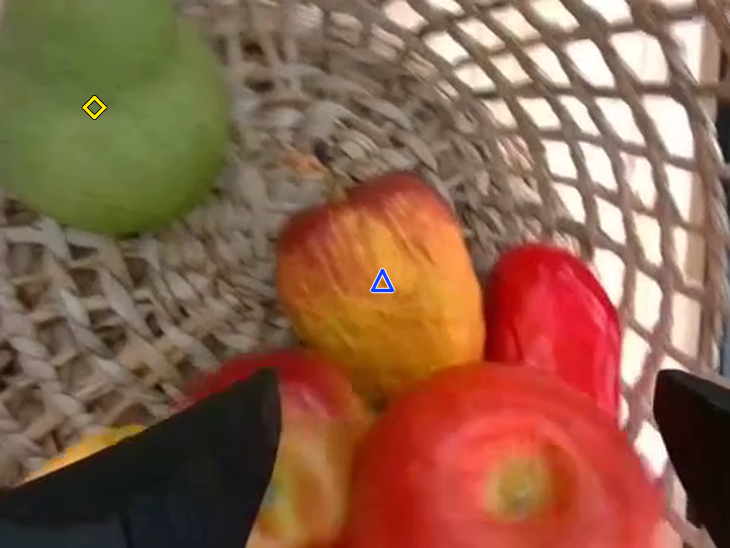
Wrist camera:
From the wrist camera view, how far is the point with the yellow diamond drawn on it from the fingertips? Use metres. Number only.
0.14

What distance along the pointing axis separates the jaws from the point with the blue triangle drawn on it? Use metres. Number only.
0.07

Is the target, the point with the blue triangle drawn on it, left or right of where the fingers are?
left

